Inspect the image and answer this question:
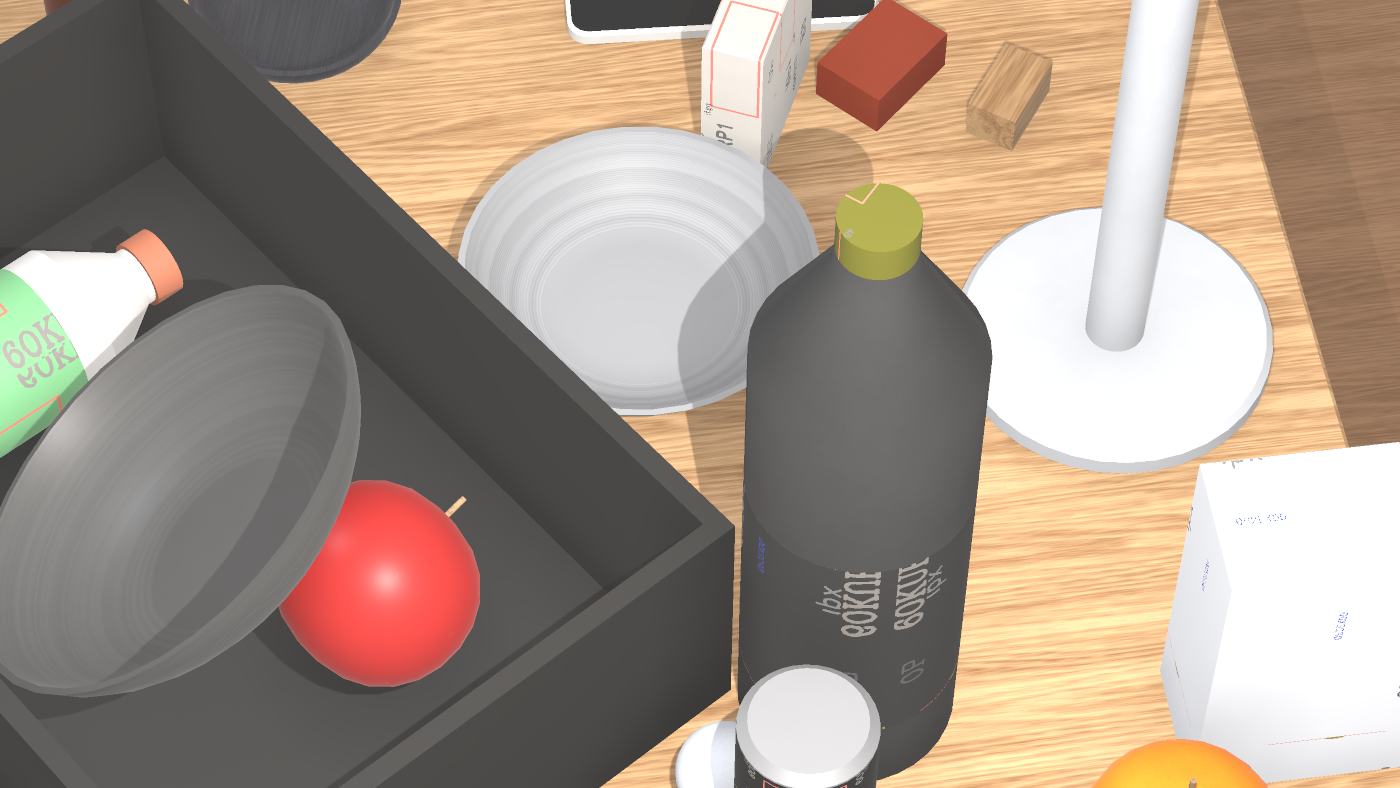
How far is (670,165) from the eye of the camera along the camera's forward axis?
5.784ft

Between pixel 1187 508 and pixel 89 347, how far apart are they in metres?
0.463

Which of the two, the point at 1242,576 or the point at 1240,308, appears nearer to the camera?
the point at 1242,576

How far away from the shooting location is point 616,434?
1557 millimetres

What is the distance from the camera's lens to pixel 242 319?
161.3cm

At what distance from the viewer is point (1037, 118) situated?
180.5cm

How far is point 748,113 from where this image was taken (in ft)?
5.704

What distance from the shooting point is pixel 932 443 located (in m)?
1.421

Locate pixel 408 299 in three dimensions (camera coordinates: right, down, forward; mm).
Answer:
(-119, -39, 1646)

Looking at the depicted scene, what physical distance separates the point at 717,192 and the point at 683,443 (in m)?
0.125

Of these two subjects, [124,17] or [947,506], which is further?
[124,17]

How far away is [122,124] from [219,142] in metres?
0.055

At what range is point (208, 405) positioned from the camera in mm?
1628

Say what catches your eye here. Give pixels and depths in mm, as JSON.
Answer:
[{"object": "bottle", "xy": [864, 471], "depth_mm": 1425}]

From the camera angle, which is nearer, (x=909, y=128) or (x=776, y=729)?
(x=776, y=729)

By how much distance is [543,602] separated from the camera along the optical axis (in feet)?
5.414

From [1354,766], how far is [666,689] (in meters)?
0.277

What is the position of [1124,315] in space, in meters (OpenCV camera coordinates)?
(0.179, -0.033, 1.692)
